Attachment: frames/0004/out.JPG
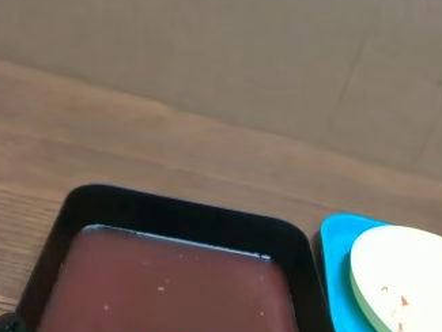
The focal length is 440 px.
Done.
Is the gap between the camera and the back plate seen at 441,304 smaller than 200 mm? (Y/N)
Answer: N
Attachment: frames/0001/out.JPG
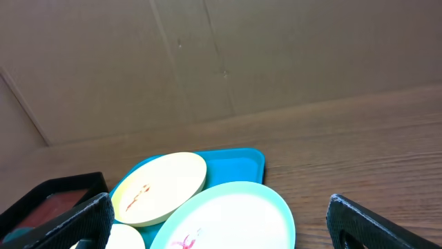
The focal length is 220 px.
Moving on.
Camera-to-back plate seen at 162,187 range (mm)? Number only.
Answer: 425
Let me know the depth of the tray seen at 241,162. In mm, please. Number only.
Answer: 426
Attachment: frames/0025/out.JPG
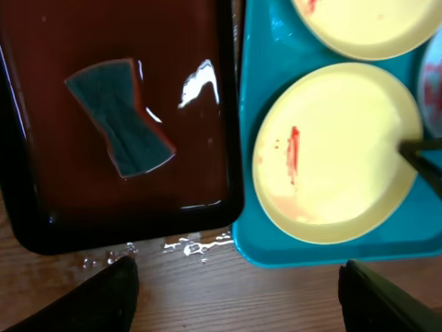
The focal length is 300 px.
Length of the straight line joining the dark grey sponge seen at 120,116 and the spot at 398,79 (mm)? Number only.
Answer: 273
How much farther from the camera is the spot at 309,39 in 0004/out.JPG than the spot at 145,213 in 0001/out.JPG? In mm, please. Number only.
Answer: 195
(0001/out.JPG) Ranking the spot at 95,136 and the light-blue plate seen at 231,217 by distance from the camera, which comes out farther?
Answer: spot at 95,136
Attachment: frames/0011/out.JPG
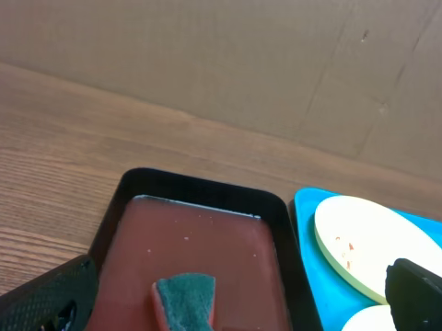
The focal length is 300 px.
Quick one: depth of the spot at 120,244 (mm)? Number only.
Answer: 291
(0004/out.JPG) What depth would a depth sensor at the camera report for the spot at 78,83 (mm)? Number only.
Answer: 590
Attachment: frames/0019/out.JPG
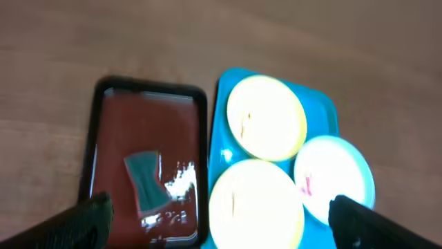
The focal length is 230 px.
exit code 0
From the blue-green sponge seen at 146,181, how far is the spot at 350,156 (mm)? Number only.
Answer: 437
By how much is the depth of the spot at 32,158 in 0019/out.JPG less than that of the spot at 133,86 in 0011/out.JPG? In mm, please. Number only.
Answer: 266
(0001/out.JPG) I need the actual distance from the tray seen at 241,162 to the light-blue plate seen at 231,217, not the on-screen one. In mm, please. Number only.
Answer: 133
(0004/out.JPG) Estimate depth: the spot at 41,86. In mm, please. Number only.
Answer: 553
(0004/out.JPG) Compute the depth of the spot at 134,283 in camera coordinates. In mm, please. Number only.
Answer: 311
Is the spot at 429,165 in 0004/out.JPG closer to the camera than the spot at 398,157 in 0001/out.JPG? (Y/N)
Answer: N
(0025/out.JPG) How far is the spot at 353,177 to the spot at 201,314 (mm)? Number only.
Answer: 229
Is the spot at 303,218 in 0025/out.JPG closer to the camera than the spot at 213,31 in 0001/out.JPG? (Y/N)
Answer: Y
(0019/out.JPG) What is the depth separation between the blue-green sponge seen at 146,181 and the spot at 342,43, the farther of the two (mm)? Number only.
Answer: 313
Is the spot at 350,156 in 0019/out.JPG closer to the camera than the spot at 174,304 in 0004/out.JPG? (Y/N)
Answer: N
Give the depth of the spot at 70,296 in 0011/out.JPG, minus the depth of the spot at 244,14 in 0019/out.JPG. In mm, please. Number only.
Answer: -495
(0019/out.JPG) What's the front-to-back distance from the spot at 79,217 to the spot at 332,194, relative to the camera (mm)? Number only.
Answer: 404
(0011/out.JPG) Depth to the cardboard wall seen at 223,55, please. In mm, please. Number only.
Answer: 554
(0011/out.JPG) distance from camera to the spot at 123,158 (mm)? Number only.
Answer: 422
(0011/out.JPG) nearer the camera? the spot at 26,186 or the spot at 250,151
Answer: spot at 26,186
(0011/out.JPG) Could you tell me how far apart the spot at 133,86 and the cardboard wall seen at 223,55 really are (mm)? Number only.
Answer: 185
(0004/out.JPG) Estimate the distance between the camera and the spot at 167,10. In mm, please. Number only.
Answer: 559
